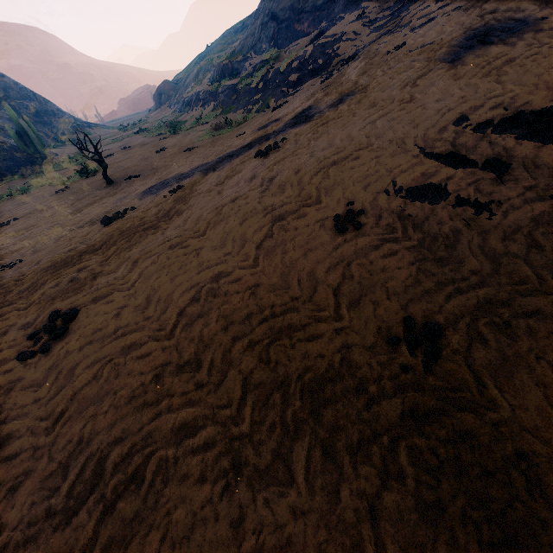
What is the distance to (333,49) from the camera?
11.9 meters

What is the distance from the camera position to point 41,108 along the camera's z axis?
1243 inches

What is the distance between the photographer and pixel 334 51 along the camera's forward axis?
38.8 ft

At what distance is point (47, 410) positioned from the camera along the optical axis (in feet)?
9.73

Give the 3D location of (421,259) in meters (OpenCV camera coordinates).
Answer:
(1.70, -0.20, 3.24)

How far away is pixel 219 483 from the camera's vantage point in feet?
6.75

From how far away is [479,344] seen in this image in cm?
245

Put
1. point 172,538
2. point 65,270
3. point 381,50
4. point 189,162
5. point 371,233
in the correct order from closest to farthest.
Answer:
1. point 172,538
2. point 371,233
3. point 65,270
4. point 381,50
5. point 189,162

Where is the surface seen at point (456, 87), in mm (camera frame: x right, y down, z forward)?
(3024, -3169, 4641)

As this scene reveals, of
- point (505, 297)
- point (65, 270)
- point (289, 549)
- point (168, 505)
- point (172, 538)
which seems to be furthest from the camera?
point (65, 270)

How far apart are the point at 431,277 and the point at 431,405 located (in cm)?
142

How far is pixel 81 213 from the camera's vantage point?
27.3 feet

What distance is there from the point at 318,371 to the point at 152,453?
161 centimetres

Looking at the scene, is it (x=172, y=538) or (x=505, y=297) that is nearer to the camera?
(x=172, y=538)

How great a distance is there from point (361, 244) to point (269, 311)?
1.46 metres

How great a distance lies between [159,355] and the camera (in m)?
3.15

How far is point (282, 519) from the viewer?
183cm

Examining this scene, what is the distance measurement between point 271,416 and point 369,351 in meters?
1.09

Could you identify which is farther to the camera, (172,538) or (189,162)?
(189,162)

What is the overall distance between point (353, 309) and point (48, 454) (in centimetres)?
328

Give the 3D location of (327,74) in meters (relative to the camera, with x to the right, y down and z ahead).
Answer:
(2.03, -7.97, 10.92)

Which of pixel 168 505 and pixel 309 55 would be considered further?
pixel 309 55

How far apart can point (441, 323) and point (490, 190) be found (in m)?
2.05
